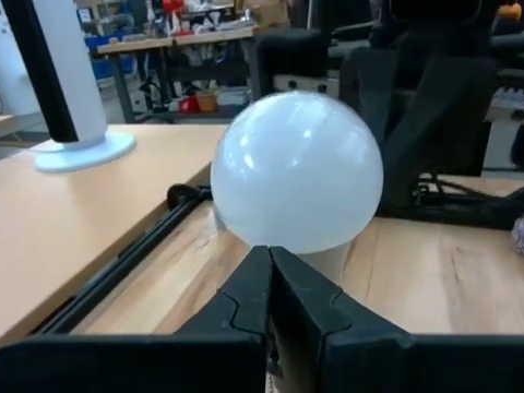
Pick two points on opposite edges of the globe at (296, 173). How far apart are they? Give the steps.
Actual size: about 5.7 cm
Endpoints: (220, 141), (377, 208)
Size in pixels = sqrt((377 - 220)^2 + (208 - 141)^2) = 171 px
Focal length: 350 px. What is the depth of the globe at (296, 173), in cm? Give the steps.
Distance from the camera = focal length * actual size / size in pixels = 350 * 5.7 / 171 = 11.7 cm
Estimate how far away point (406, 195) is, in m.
0.568
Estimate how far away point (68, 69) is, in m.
0.851
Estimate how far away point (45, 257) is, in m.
0.593
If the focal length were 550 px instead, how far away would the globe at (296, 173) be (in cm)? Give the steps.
Distance from the camera = focal length * actual size / size in pixels = 550 * 5.7 / 171 = 18.3 cm
